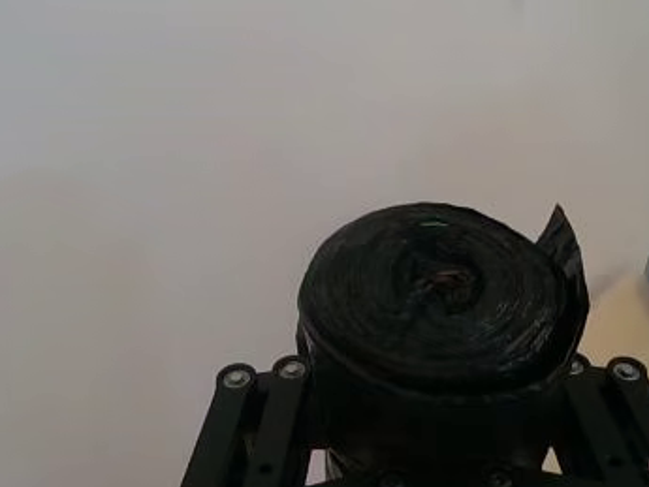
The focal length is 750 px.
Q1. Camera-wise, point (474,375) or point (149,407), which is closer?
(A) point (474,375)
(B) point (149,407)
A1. A

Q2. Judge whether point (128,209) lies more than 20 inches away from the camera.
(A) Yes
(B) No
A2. B

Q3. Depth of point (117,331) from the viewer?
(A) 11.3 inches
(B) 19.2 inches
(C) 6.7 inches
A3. A

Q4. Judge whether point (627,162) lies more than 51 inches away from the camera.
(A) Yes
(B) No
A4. B

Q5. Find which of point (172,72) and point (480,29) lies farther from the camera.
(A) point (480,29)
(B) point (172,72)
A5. A

